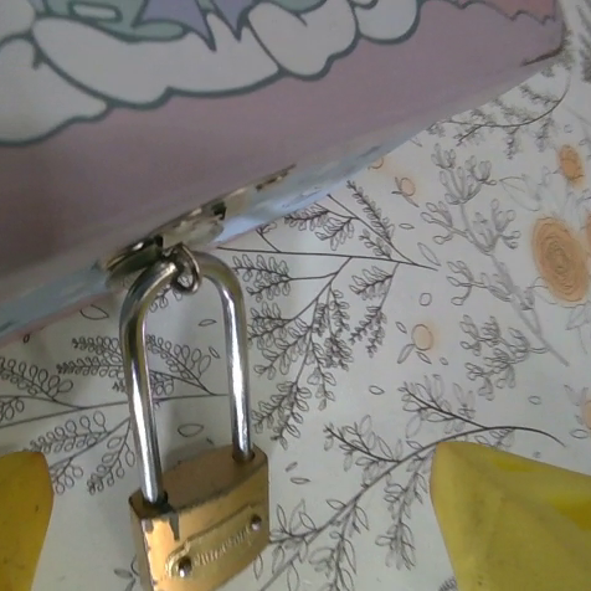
The z-distance from the camera to the shackle is 8.0cm.
In the wrist view, the vertical jog that puts the tool tip in line with the small brass padlock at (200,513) is 0.7cm down.
In the wrist camera image, the vertical offset of the shackle from the gripper's pointing line is 4.1cm up.
I need to move sideways to line up with the shackle, and the move is 1.0cm to the left.
From the viewpoint of this photo, the small brass padlock is 9.3cm away.
